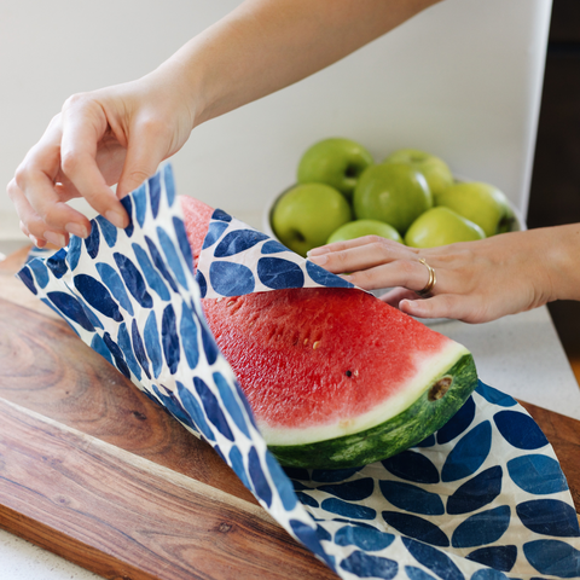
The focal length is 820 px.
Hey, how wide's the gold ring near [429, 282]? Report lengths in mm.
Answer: 18 millimetres.
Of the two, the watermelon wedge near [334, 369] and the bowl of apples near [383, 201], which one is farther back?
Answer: The bowl of apples.
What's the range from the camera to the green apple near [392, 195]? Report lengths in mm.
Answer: 775 millimetres.
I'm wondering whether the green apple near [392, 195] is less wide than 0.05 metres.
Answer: Nope.
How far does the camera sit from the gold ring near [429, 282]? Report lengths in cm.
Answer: 63.0 centimetres.
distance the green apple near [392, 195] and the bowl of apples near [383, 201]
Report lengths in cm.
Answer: 1.0 centimetres.
